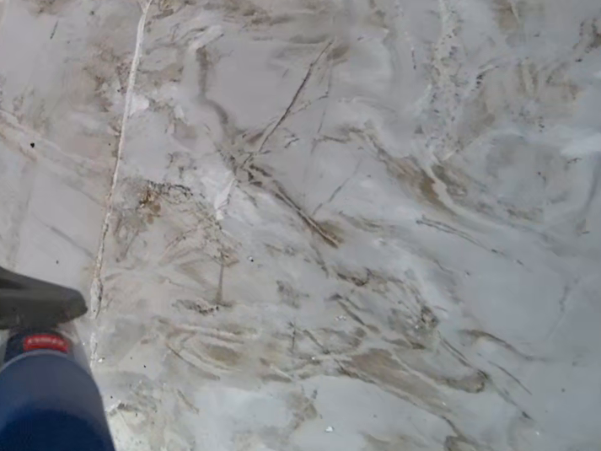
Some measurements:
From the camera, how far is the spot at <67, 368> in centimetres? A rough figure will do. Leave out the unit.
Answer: 11
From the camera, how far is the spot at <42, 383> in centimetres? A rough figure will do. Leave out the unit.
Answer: 10
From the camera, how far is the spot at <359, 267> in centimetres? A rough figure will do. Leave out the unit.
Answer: 38
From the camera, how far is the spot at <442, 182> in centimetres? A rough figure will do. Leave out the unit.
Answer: 39
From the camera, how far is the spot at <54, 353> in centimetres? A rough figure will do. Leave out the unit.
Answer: 11
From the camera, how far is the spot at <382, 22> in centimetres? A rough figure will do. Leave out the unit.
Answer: 42
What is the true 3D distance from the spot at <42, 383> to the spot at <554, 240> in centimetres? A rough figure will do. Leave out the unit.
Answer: 32
